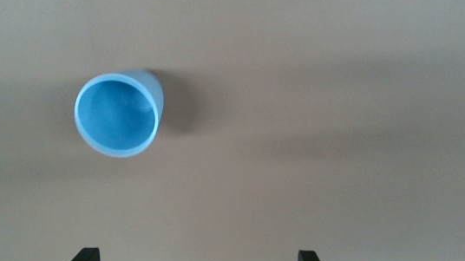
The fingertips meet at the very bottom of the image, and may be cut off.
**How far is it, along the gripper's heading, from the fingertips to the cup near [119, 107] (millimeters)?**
Approximately 251 mm.

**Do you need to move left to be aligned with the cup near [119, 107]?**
Yes

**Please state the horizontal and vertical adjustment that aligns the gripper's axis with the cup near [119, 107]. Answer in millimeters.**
Left by 114 mm and up by 65 mm.

